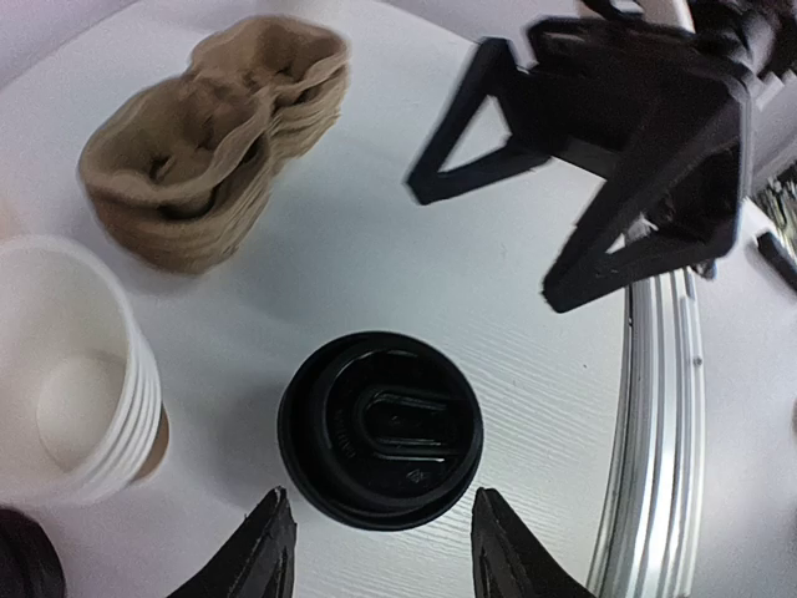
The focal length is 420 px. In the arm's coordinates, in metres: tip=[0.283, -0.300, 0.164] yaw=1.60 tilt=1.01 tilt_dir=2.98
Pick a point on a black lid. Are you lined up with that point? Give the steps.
Black lid: pixel (380, 417)
Going straight down, the gripper lands at: (338, 513)
Offset right in the picture ≈ 0.014 m
Offset up in the picture ≈ 0.039 m
Picture right, in the arm's axes = (cos(yaw), sin(yaw)) = (cos(1.60), sin(1.60)) = (-0.029, 1.000)
Picture up, in the arm's axes = (-sin(yaw), cos(yaw)) = (-1.000, -0.029)
Move = offset right × picture right + offset up × picture up = 0.014 × (-0.029, 1.000) + 0.039 × (-1.000, -0.029) = (-0.039, 0.013) m
Goal = tip + move = (0.283, -0.300) + (-0.039, 0.013) = (0.244, -0.287) m
Length of the move = √((-0.039)² + 0.013²) = 0.041 m
Lined up (within 0.02 m)? 0.041 ≥ 0.02, so no
